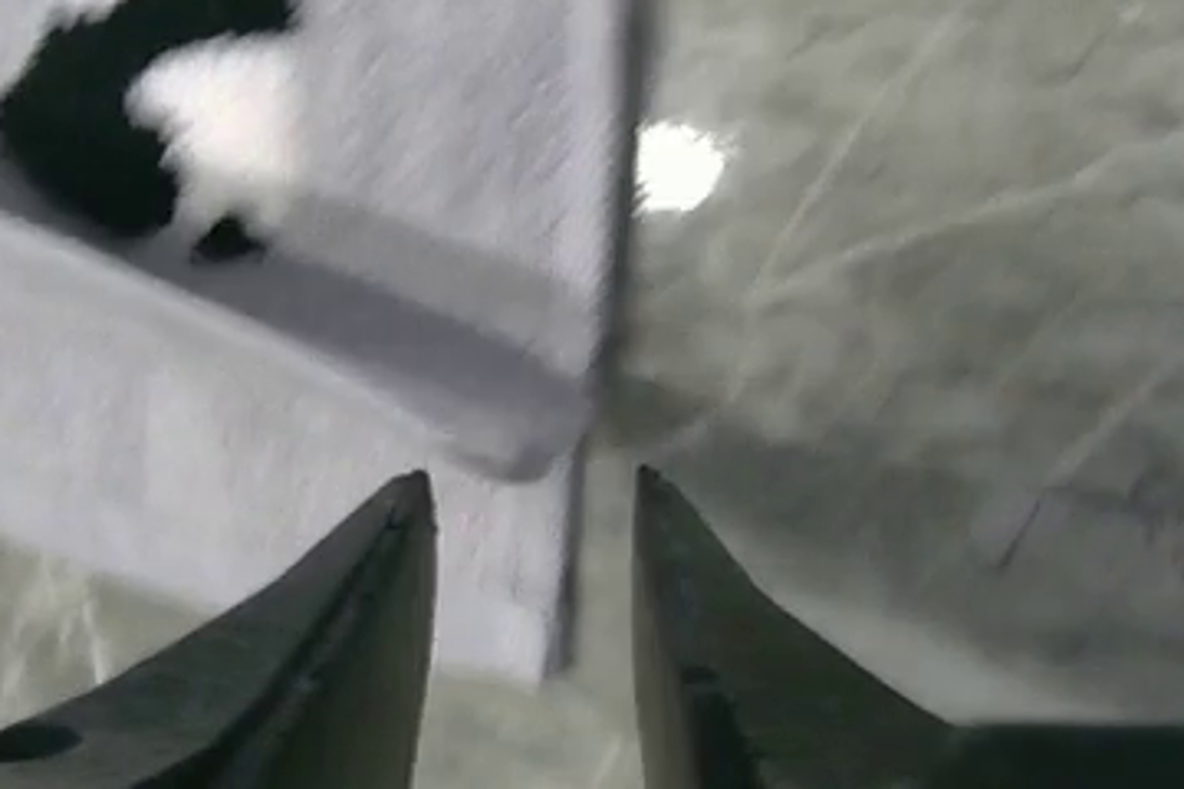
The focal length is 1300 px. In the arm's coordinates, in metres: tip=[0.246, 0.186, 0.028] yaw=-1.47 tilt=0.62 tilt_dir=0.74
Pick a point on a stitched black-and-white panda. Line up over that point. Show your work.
Stitched black-and-white panda: at (149, 123)
Spot straight below the gripper: (577, 457)
Error right in the image ≈ -0.064 m
Error up in the image ≈ 0.037 m
Image right, in the arm's axes = (cos(yaw), sin(yaw)) = (cos(-1.47), sin(-1.47)) = (0.101, -0.995)
Image up, in the arm's axes = (-sin(yaw), cos(yaw)) = (0.995, 0.101)
Move = error right * image right + error up * image up = -0.064 * (0.101, -0.995) + 0.037 * (0.995, 0.101) = (0.030, 0.067) m
Target = tip + move = (0.246, 0.186) + (0.030, 0.067) = (0.276, 0.253) m
Distance to move = sqrt(0.030^2 + 0.067^2) = 0.073 m
Already lined up (within 0.02 m)? 0.073 >= 0.02, so no
